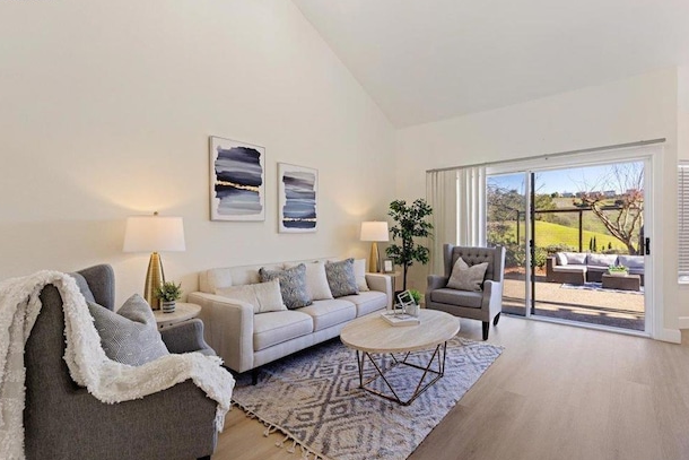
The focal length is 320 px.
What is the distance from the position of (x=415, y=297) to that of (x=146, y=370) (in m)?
2.00

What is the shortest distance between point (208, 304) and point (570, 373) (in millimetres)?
3072

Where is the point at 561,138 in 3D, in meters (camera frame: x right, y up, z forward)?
(2.76, 1.16, 4.06)

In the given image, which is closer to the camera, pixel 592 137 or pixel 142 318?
pixel 142 318

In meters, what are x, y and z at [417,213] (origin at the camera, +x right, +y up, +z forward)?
(1.12, 0.26, 4.93)

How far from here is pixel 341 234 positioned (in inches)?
183

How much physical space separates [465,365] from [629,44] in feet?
12.0

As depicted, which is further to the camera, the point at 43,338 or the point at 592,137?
the point at 592,137

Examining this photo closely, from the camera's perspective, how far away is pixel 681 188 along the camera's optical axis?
4097 mm

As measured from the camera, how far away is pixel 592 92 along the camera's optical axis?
3.86 m

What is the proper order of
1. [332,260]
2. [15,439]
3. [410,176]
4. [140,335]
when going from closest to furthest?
[15,439] → [140,335] → [332,260] → [410,176]

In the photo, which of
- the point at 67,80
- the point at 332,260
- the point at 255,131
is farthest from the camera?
the point at 332,260

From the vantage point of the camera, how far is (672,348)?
324 cm

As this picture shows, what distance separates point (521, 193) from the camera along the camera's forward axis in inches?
178

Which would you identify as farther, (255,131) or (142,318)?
(255,131)

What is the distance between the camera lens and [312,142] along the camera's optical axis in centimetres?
416

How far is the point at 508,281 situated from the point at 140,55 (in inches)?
199

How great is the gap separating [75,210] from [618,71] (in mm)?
5446

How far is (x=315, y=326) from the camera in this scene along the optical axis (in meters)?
2.95

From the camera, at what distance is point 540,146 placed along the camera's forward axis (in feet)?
13.8

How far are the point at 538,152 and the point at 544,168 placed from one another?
26cm

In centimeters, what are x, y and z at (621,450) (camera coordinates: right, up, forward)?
(152, -120, 176)

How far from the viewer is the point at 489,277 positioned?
13.0 feet
